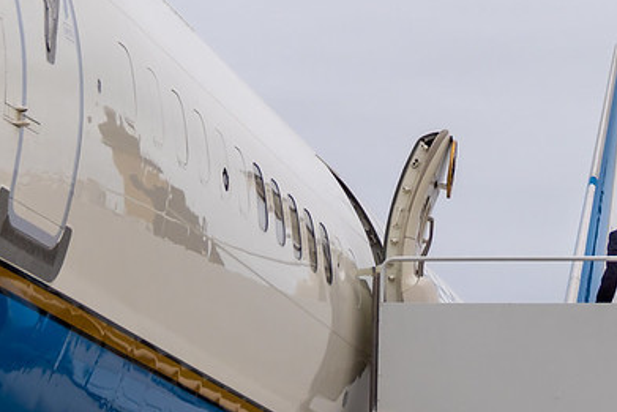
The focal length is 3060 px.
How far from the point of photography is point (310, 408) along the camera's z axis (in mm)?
15009

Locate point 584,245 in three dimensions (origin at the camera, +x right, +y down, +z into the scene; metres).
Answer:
(3.60, 0.51, 39.89)

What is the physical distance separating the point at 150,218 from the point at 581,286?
2731 cm

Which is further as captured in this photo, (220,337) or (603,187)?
(603,187)

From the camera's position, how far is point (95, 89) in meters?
10.4

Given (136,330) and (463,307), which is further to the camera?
(463,307)

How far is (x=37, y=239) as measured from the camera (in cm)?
930

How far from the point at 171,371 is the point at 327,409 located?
432 cm

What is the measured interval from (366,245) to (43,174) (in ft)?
33.2

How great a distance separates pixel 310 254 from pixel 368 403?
1.72m

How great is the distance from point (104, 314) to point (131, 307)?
40cm

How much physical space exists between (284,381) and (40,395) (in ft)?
15.5

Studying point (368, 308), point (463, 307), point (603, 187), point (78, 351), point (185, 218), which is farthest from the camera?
point (603, 187)

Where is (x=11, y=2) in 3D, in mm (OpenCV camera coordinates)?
(-924, -634, 9512)

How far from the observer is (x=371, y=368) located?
620 inches

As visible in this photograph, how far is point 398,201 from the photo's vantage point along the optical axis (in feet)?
60.8

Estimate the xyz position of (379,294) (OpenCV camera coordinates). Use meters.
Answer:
(0.38, 0.47, 16.38)

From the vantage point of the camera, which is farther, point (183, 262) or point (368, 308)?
point (368, 308)

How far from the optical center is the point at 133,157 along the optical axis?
10873mm

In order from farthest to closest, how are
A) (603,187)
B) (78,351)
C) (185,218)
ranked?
(603,187) → (185,218) → (78,351)

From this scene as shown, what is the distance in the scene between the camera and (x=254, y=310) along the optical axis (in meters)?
13.4

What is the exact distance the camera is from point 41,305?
30.9ft

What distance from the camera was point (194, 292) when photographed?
465 inches
